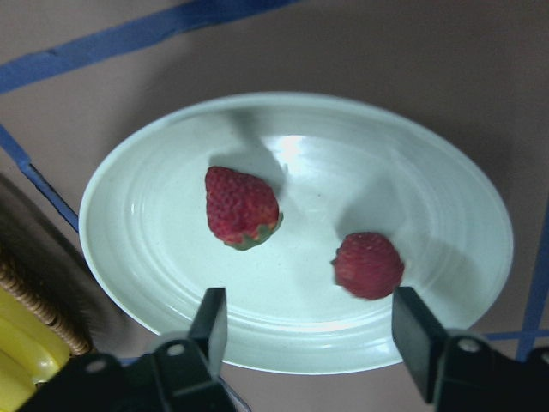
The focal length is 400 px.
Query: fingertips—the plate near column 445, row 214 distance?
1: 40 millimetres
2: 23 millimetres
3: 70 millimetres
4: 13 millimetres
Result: 3
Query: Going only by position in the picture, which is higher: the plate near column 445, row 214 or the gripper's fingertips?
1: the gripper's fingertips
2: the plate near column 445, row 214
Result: 2
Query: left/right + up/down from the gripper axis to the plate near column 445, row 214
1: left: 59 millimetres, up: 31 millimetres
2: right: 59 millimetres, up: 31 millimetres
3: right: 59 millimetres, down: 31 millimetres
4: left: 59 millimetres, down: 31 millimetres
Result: 2
